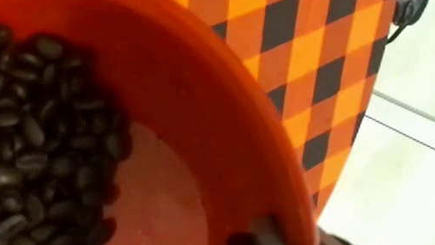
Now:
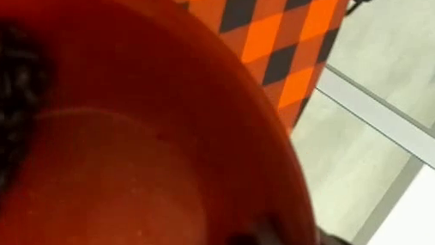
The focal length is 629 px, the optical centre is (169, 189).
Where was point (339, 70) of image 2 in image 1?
[391, 96]
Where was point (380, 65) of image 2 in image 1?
[434, 89]
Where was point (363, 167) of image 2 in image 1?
[429, 194]
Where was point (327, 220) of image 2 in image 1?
out of view
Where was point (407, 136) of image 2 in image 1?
out of view
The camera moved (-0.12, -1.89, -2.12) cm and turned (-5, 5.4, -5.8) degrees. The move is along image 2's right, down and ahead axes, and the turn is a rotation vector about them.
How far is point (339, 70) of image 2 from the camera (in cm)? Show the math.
In image 1: (391, 96)
Lens distortion: small
Corrected for the turn = (391, 96) rotated by (5, -5.4, 5.8) degrees = (340, 62)
Disparity in y = 62 - 70 = -8 px, too small to triangulate
Depth by eye ~ 247.5 cm
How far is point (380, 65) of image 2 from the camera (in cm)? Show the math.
In image 1: (434, 89)
Lens distortion: small
Corrected for the turn = (434, 89) rotated by (5, -5.4, 5.8) degrees = (381, 60)
Disparity in y = 60 - 65 = -5 px, too small to triangulate
Depth by eye ~ 267.4 cm
